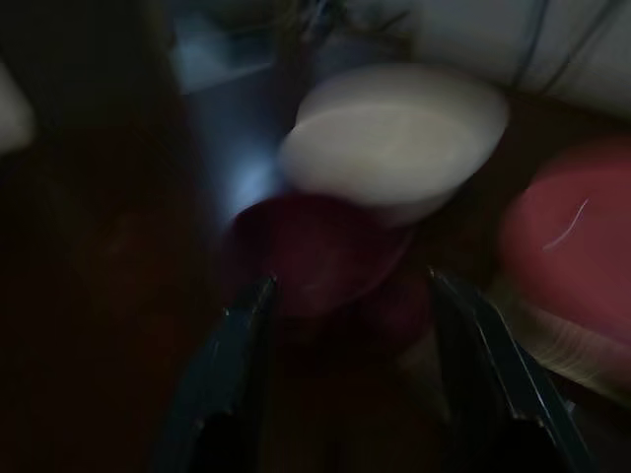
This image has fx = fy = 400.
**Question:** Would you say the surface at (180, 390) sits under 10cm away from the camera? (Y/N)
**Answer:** Y.

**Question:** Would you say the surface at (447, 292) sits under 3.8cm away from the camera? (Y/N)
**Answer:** N.

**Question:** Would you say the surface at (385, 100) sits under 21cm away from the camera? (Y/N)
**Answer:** N.

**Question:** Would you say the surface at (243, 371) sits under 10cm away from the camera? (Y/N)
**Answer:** Y.

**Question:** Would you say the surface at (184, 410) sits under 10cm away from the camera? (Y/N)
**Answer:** Y.

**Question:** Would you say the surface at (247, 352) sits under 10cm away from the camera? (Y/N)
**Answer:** Y.

